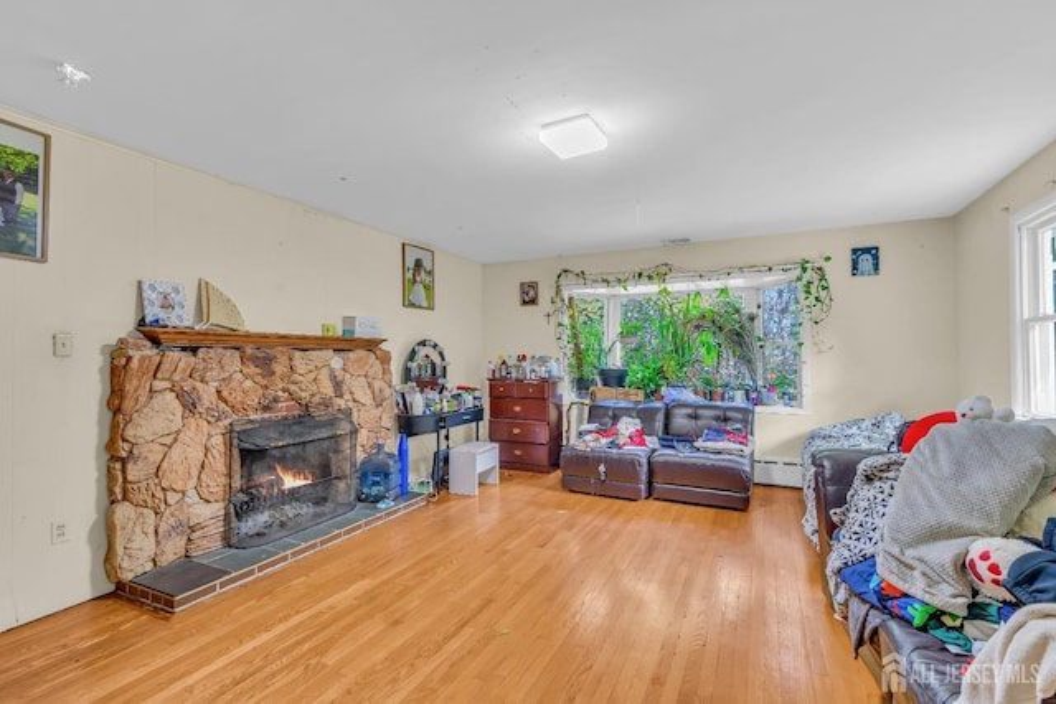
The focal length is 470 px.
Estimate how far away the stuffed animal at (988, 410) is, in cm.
212.9
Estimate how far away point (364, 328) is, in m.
4.031
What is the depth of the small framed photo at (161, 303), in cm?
277.9
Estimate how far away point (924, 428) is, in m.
2.504
